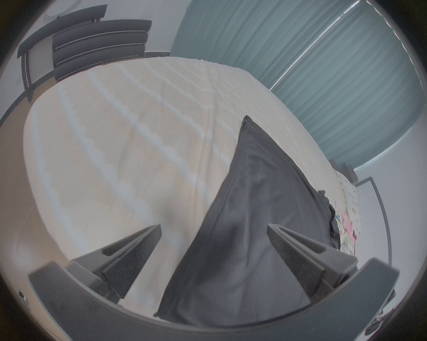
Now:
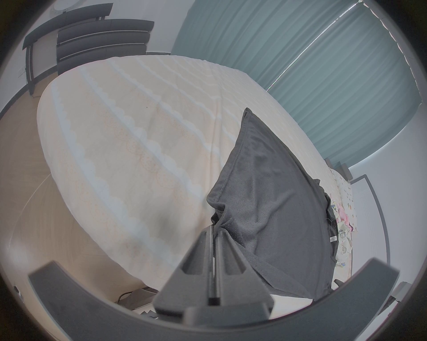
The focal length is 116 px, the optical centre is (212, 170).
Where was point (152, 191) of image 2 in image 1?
hidden
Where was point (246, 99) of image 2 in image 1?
[246, 103]
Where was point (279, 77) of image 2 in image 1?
[282, 75]
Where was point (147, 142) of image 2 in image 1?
[118, 184]
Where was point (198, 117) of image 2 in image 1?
[183, 138]
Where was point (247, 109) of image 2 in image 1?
[246, 117]
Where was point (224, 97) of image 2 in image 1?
[220, 104]
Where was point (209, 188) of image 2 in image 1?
[190, 235]
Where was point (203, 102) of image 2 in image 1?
[191, 115]
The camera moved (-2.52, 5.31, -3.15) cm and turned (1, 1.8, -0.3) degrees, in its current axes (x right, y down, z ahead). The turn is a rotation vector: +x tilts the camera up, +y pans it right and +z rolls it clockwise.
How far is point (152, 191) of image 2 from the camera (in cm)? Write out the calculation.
In image 1: hidden, so can't triangulate
Depth ≈ 11.3 cm
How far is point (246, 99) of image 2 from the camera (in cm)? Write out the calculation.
In image 1: (246, 103)
Lens distortion: too large to triangulate
Depth ≈ 41.5 cm
